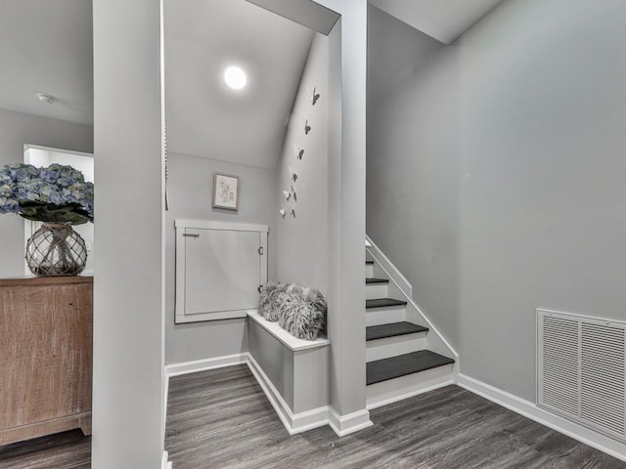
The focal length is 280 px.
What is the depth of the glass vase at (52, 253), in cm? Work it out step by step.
Edge pixels: (25, 250), (87, 250)
Actual span ≈ 26.8 cm
Apparent span = 87 - 25 = 62 px
Depth = focal length * actual span / apparent span = 280 * 26.8 / 62 = 121.0 cm
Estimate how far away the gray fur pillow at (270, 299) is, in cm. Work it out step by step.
Edge pixels: (276, 281), (265, 319)
Actual span ≈ 33.8 cm
Apparent span = sqrt((276 - 265)^2 + (319 - 281)^2) = 40 px
Depth = focal length * actual span / apparent span = 280 * 33.8 / 40 = 236.6 cm
